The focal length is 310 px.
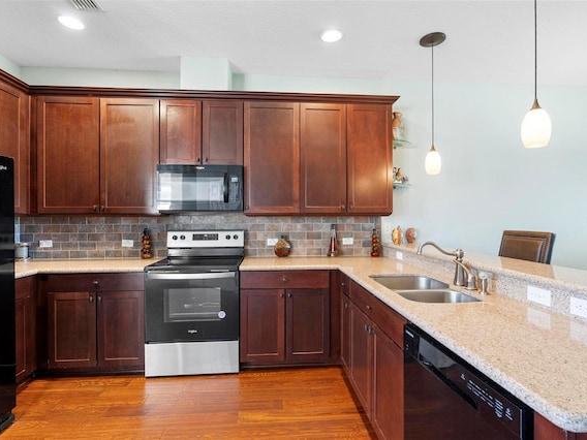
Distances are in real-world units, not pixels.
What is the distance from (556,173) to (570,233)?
27.7 inches

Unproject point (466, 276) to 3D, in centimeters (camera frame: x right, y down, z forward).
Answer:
(98, 32, 175)

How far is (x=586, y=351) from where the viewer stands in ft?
3.07

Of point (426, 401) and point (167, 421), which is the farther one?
point (167, 421)

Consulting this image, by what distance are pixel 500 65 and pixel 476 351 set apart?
3126mm

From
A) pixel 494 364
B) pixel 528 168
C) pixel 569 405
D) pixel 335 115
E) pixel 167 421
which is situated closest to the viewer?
pixel 569 405

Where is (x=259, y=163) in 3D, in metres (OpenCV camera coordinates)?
(-0.30, -0.51, 2.82)

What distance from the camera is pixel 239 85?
10.3 ft

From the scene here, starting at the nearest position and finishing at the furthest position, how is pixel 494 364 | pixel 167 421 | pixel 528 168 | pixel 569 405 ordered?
pixel 569 405
pixel 494 364
pixel 167 421
pixel 528 168

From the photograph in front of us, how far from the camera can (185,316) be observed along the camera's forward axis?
2.48m

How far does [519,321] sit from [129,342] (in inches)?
103

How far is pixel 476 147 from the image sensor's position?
3.37 meters

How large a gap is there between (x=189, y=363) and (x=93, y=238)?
1.56 metres

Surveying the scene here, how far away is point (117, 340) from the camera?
249cm

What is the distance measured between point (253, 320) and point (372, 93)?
2.54 m

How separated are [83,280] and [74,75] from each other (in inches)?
78.5

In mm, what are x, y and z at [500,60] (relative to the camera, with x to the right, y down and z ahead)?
(1915, -1476, 2877)

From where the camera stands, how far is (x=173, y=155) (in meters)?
2.75

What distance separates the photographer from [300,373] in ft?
8.41

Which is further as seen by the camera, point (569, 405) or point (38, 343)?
point (38, 343)

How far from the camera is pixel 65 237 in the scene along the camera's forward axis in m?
2.98

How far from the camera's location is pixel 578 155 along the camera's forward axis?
3.49 meters

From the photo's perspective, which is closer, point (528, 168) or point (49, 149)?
point (49, 149)
